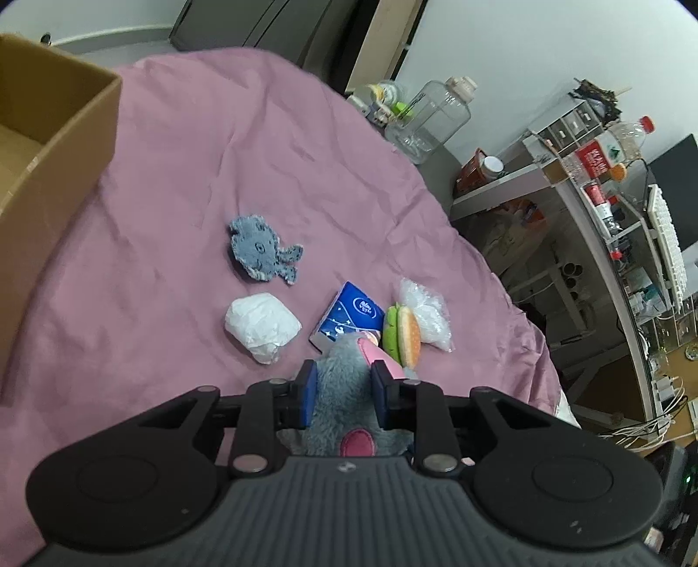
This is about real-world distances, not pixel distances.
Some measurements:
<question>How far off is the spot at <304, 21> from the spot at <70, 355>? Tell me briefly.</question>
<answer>Looks like 1.160 meters.</answer>
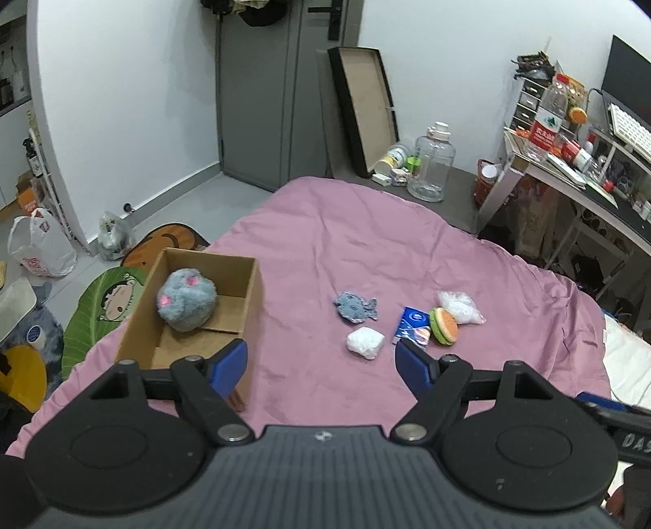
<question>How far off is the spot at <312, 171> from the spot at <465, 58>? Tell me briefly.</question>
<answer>Looks like 0.861 meters.</answer>
